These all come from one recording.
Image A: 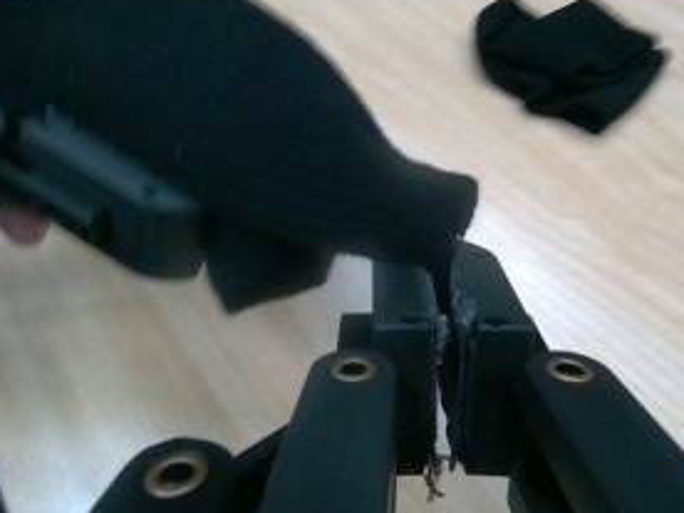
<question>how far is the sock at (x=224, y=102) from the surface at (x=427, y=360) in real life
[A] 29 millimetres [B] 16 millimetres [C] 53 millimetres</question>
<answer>[C]</answer>
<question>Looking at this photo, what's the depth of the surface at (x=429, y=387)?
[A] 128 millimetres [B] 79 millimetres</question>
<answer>[B]</answer>
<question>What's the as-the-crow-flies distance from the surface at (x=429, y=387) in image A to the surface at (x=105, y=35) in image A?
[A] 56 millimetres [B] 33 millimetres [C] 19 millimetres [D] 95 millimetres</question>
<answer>[D]</answer>
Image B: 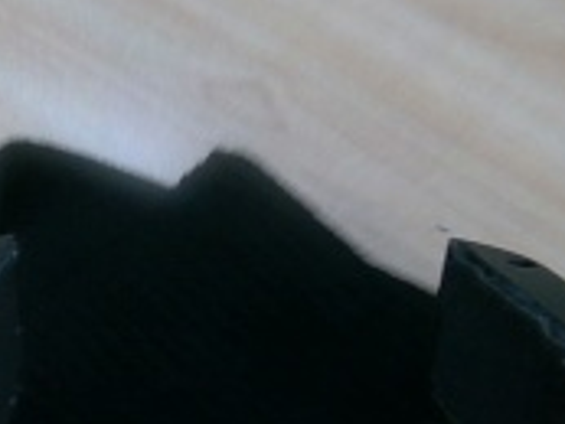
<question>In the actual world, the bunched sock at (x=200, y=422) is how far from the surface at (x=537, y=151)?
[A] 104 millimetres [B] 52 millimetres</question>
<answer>[A]</answer>
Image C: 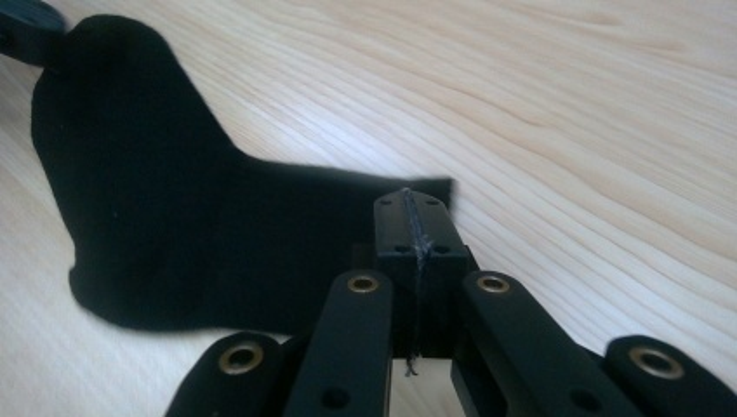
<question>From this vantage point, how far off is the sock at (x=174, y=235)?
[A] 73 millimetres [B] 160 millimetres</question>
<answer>[B]</answer>
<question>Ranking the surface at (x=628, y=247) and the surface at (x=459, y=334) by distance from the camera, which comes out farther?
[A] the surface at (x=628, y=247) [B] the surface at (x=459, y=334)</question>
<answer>[A]</answer>
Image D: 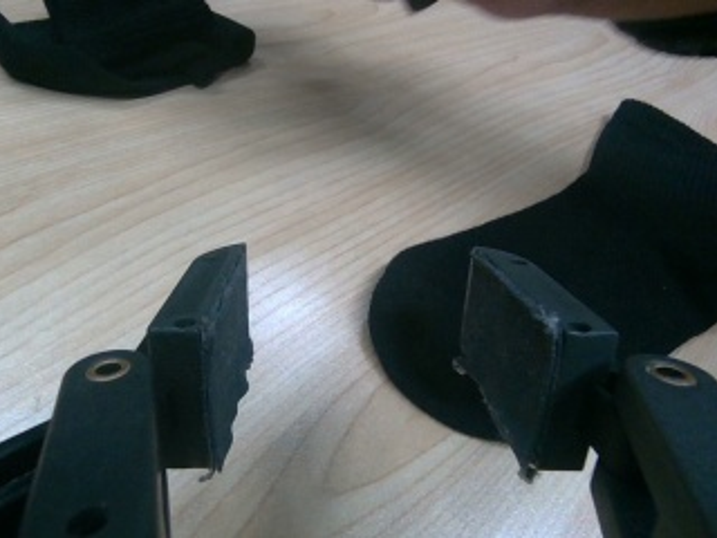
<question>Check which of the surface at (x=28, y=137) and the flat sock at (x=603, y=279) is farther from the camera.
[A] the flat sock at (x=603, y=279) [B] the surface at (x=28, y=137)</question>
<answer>[A]</answer>
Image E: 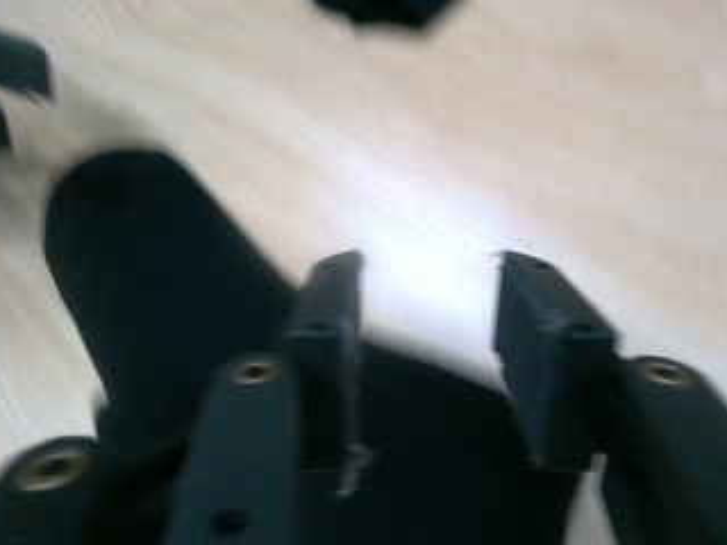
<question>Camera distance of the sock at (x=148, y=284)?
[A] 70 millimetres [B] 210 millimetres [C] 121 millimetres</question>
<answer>[B]</answer>
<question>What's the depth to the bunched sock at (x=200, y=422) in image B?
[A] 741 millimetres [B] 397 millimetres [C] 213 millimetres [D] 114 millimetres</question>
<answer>[D]</answer>
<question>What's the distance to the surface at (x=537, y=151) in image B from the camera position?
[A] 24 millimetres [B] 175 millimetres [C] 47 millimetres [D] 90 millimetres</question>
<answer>[B]</answer>
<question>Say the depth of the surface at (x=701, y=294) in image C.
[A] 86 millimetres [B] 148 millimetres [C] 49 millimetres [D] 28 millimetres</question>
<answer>[B]</answer>
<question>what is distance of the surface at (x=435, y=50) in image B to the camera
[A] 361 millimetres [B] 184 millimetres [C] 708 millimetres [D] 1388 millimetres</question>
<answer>[B]</answer>
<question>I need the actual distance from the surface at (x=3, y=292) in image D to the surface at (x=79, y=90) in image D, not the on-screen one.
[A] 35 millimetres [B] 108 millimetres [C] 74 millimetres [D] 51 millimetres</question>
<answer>[B]</answer>
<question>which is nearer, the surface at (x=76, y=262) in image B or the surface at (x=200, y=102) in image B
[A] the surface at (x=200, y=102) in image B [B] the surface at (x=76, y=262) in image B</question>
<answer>[B]</answer>
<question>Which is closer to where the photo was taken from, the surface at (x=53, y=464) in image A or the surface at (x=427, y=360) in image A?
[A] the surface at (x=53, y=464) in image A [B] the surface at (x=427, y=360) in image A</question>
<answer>[B]</answer>
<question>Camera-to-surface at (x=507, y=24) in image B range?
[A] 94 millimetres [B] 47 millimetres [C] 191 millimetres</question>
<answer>[C]</answer>
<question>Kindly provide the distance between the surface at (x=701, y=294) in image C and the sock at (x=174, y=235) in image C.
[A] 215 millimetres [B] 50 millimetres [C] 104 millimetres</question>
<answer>[A]</answer>
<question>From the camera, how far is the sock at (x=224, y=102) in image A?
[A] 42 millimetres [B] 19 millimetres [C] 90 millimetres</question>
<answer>[C]</answer>
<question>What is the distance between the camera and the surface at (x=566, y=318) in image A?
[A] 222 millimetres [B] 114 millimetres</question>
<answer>[A]</answer>
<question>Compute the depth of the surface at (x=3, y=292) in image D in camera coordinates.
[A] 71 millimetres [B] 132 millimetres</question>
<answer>[B]</answer>
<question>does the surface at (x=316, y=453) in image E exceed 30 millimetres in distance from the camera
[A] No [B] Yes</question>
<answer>[B]</answer>
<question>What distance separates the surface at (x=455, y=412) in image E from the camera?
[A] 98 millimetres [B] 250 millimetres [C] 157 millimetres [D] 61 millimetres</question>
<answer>[C]</answer>
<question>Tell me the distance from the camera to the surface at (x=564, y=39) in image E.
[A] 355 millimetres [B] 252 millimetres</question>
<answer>[B]</answer>
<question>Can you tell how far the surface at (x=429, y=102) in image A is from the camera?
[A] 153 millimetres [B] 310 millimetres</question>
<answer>[B]</answer>
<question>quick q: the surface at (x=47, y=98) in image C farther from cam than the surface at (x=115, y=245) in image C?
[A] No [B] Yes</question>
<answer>[B]</answer>
